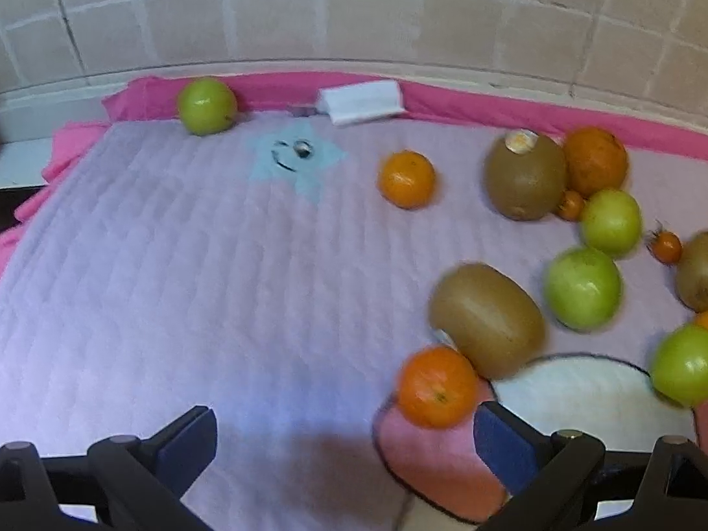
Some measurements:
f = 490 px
Question: If a reach ended at the round green fruit at pixel (207, 106) instead of the brown kiwi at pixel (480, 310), which way must the arm go to fix it, right or left?
Answer: right

Question: Pushed sideways the long way to the frame's border, which border does the brown kiwi hit, right or left?
Answer: left

Question: If you slide a card upward over the picture from the bottom, which of the round green fruit at pixel (207, 106) or the brown kiwi disappears sooner?
Answer: the brown kiwi

Question: Which of the brown kiwi or the round green fruit at pixel (207, 106) would a wiper moving upward from the image's bottom border reach sooner?
Answer: the brown kiwi

